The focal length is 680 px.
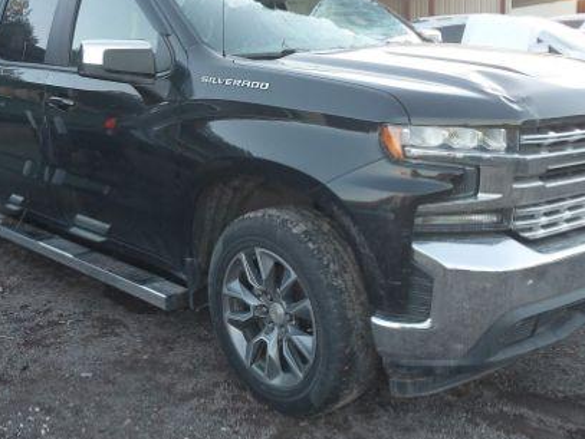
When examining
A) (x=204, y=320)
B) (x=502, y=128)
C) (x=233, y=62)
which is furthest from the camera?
(x=204, y=320)

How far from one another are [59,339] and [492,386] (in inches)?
84.4

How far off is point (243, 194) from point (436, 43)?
4.63 ft

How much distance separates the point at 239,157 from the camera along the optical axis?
2.68 metres

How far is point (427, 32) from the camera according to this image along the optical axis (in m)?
4.20

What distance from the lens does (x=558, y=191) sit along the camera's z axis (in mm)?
2431

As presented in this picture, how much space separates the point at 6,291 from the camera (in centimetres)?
420

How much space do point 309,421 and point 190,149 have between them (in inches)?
48.2

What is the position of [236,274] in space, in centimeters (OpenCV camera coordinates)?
(-24, 23, 287)

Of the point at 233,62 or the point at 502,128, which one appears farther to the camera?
the point at 233,62

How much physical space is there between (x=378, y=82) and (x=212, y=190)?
0.91 meters

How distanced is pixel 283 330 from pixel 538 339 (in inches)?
36.7

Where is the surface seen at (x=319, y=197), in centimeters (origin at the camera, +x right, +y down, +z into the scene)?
(10, -8, 252)

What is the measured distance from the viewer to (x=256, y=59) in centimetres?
289

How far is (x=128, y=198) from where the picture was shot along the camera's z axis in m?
3.28

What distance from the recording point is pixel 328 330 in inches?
97.8

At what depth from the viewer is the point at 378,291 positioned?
2409 millimetres

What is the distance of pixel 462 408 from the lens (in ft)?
9.62

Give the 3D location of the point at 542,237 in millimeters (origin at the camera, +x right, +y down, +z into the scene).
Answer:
(860, 60, 2442)

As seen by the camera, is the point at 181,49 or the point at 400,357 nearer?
the point at 400,357

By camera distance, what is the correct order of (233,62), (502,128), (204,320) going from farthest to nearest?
(204,320), (233,62), (502,128)

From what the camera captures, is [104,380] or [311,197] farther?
[104,380]

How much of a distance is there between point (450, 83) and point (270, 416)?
1.50 meters
